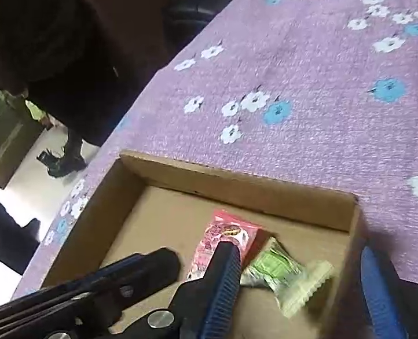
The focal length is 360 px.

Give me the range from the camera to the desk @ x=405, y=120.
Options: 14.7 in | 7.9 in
7.9 in
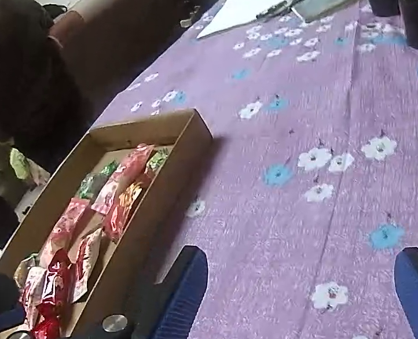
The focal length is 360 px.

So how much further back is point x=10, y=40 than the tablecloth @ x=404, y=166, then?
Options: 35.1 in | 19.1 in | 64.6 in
35.1 in
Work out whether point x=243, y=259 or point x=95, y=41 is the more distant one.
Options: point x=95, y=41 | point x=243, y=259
point x=95, y=41
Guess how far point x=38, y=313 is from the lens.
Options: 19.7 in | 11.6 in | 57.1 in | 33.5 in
11.6 in
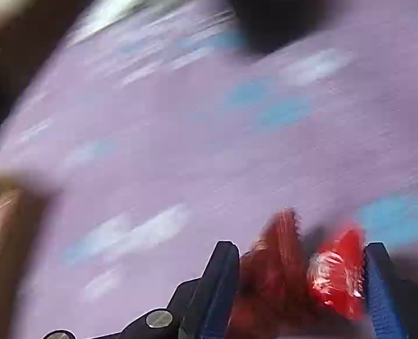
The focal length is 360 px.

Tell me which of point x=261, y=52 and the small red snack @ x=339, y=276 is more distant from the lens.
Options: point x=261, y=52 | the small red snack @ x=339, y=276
point x=261, y=52
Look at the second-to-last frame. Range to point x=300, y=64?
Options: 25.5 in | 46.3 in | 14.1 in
14.1 in
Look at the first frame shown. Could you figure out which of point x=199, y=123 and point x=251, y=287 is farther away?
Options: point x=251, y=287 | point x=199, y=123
point x=199, y=123
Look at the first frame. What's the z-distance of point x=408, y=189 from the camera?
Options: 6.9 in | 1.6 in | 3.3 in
6.9 in
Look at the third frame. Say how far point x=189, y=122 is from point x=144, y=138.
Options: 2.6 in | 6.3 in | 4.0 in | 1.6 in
1.6 in
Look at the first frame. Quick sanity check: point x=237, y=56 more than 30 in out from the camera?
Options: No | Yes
No
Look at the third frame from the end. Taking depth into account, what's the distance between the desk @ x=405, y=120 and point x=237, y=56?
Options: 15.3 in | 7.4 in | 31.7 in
7.4 in
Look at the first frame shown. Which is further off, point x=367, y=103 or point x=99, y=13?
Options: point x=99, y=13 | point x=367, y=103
point x=99, y=13
